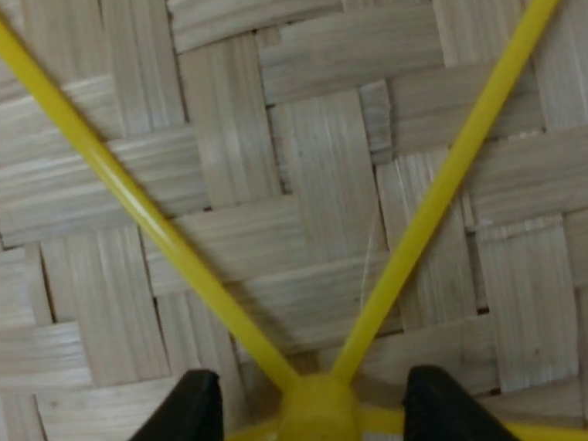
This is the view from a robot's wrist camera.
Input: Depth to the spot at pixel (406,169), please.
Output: 12.5 cm
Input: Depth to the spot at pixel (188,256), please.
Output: 12.8 cm
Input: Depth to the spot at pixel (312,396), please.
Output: 11.9 cm
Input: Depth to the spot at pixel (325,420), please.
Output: 11.4 cm
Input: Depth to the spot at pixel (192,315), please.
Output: 13.1 cm
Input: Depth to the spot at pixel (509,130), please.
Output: 12.6 cm
